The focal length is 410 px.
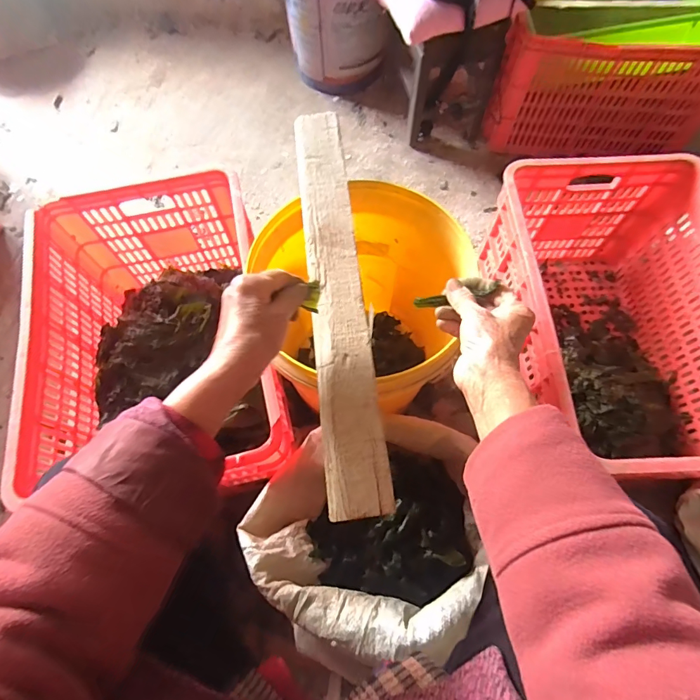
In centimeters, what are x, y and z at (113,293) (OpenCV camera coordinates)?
(-52.1, -12.5, 90.7)

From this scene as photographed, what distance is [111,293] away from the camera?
90.1 centimetres

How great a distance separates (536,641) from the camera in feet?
0.85

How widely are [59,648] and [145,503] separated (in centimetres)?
8.3

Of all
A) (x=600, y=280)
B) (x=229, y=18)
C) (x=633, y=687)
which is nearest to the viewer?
(x=633, y=687)

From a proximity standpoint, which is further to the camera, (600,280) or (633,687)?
(600,280)

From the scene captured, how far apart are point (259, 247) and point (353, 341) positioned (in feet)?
0.72

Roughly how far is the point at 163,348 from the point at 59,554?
21.48 inches

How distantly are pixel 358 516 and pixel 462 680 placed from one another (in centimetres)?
15.0

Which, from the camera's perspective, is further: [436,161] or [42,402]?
[436,161]

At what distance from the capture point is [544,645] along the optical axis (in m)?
0.25

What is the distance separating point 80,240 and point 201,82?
2.673ft

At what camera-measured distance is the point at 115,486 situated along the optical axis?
27.0cm

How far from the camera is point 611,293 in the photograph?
3.165ft

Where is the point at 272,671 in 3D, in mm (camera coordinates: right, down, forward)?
(-66, 274, 351)

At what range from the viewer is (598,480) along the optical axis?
0.28 meters

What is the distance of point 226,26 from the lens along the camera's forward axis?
140.3cm

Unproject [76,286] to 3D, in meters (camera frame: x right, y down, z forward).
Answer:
(-0.505, -0.118, 0.759)

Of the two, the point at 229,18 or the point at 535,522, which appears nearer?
the point at 535,522

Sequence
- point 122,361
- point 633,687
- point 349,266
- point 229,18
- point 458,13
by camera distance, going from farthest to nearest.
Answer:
1. point 229,18
2. point 458,13
3. point 122,361
4. point 349,266
5. point 633,687

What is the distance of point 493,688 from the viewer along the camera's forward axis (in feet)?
1.03

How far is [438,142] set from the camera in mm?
1194

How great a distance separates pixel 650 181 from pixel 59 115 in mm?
1534
